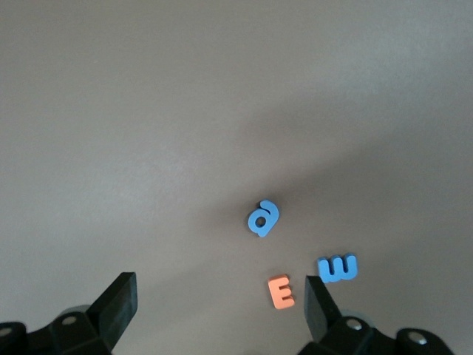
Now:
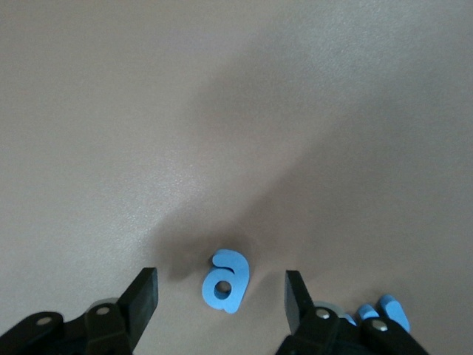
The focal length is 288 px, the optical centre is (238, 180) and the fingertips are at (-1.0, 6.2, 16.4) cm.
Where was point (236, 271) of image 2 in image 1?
[271, 213]
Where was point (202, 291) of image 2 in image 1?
[248, 221]
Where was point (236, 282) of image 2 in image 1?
[270, 219]
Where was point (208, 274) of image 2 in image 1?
[254, 211]
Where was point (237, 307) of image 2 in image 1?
[266, 234]
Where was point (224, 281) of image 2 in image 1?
[262, 217]
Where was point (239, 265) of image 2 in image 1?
[274, 210]
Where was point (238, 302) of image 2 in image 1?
[268, 231]
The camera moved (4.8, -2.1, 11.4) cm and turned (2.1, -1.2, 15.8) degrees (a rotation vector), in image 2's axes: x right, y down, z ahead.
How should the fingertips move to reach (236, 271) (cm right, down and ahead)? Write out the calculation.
Same point in image 1: (271, 213)
Lens distortion: small
Without the rotation = (271, 213) rotated by (-2.1, 1.2, -15.8) degrees = (286, 213)
Parallax in y = 213 - 271 = -58 px
Pixels from centre = 213 - 180 = 33 px
Depth = (focal length * move down - pixels from centre * move ahead) / parallax = (288 * (-2.1) - 33 * 11.4) / (-58) = (-604.8 - 376.2) / (-58) = -981 / (-58) = 16.9 cm
Right of the camera = (x - centre x) * depth / focal length = (236 - 238) * 16.9 / 288 = -0.1 cm
Down from the camera = (y - centre y) * depth / focal length = (271 - 180) * 16.9 / 288 = 5.3 cm
Offset = (right, down, depth) - fingertips = (-0.1, 5.3, 16.9) - (-1.0, 6.2, 16.4) = (0.9, -0.9, 0.5) cm
Is that point where the fingertips would close? maybe
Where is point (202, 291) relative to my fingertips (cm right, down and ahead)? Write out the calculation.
Same point in image 1: (248, 221)
Lens distortion: small
Without the rotation = (248, 221) rotated by (-2.1, 1.2, -15.8) degrees = (266, 227)
Parallax in x = 266 - 202 = 64 px
Pixels from centre = 266 - 238 = 28 px
Depth = (focal length * move right - pixels from centre * move ahead) / parallax = (288 * 4.8 - 28 * 11.4) / 64 = (1382.4 - 319.2) / 64 = 1063.2 / 64 = 16.6 cm
Right of the camera = (x - centre x) * depth / focal length = (202 - 238) * 16.6 / 288 = -2.1 cm
Down from the camera = (y - centre y) * depth / focal length = (291 - 180) * 16.6 / 288 = 6.4 cm
Offset = (right, down, depth) - fingertips = (-2.1, 6.4, 16.6) - (-1.0, 6.2, 16.4) = (-1.1, 0.2, 0.2) cm
Is that point where the fingertips would close? yes
